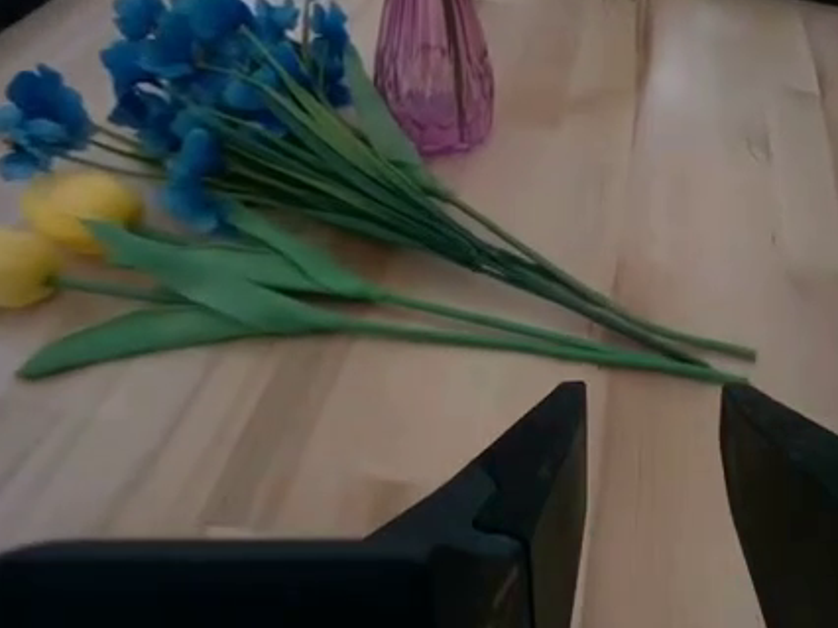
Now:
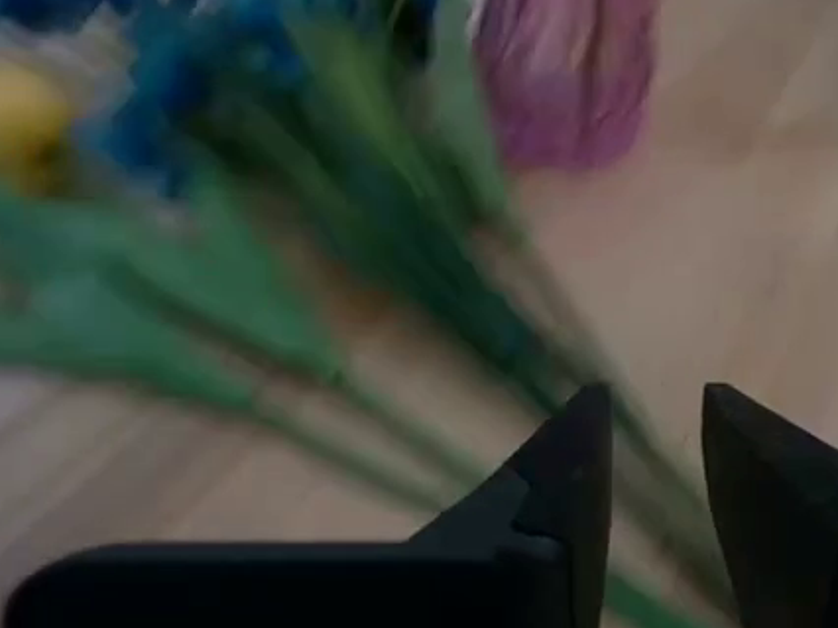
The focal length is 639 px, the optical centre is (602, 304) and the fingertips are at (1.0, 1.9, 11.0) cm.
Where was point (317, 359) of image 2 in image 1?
[370, 293]
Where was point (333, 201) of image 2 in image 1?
[341, 201]
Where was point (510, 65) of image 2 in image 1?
[403, 98]
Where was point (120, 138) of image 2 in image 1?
[186, 198]
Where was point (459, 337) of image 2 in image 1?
[447, 258]
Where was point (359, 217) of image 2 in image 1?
[360, 205]
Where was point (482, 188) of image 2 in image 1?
[420, 173]
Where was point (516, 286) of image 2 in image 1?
[468, 225]
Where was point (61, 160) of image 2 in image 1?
[143, 221]
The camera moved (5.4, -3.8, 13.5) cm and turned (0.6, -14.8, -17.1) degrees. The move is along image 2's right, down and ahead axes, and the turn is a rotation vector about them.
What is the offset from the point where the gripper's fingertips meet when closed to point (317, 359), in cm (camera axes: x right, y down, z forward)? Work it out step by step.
In image 1: (370, 293)
Lens distortion: small
With the camera's turn undone = (370, 293) rotated by (-0.6, 14.8, 17.1) degrees = (554, 260)
Shift in x = 554 - 317 = 237 px
Pixels from centre = 554 - 602 = -48 px
Depth = (focal length * move right - pixels from centre * move ahead) / shift = (639 * 5.4 - (-48) * 13.5) / 237 = (3450.6 - (-648)) / 237 = 4098.6 / 237 = 17.3 cm
Right of the camera = (x - centre x) * depth / focal length = (317 - 602) * 17.3 / 639 = -7.7 cm
Down from the camera = (y - centre y) * depth / focal length = (359 - 304) * 17.3 / 639 = 1.5 cm
From the fingertips = (right, down, depth) - fingertips = (-7.7, 1.5, 17.3) - (1.0, 1.9, 11.0) = (-8.7, -0.4, 6.3) cm
Is that point where the fingertips would close? no
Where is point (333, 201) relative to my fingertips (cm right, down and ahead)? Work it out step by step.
In image 1: (341, 201)
Lens distortion: small
With the camera's turn undone = (341, 201) rotated by (-0.6, 14.8, 17.1) degrees = (554, 170)
Shift in x = 554 - 333 = 221 px
Pixels from centre = 554 - 602 = -48 px
Depth = (focal length * move right - pixels from centre * move ahead) / shift = (639 * 5.4 - (-48) * 13.5) / 221 = (3450.6 - (-648)) / 221 = 4098.6 / 221 = 18.5 cm
Right of the camera = (x - centre x) * depth / focal length = (333 - 602) * 18.5 / 639 = -7.8 cm
Down from the camera = (y - centre y) * depth / focal length = (201 - 304) * 18.5 / 639 = -3.0 cm
From the fingertips = (right, down, depth) - fingertips = (-7.8, -3.0, 18.5) - (1.0, 1.9, 11.0) = (-8.8, -4.9, 7.5) cm
Is that point where the fingertips would close? no
